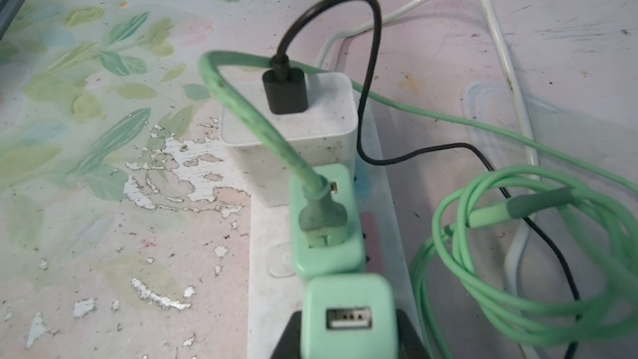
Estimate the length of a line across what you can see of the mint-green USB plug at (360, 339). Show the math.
Physical size ≈ 2.5 cm
Edges: (301, 339), (397, 339)
Apparent size = 397 − 301 = 96 px
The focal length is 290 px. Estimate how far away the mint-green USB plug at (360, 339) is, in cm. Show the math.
Distance from the camera = focal length × physical size ÷ apparent size = 290 × 2.5 ÷ 96 = 7.6 cm
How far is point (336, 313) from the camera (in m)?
0.078
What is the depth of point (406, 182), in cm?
19.6
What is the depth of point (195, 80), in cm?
24.7
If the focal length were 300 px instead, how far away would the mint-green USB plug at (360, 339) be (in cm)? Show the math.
Distance from the camera = focal length × physical size ÷ apparent size = 300 × 2.5 ÷ 96 = 7.8 cm
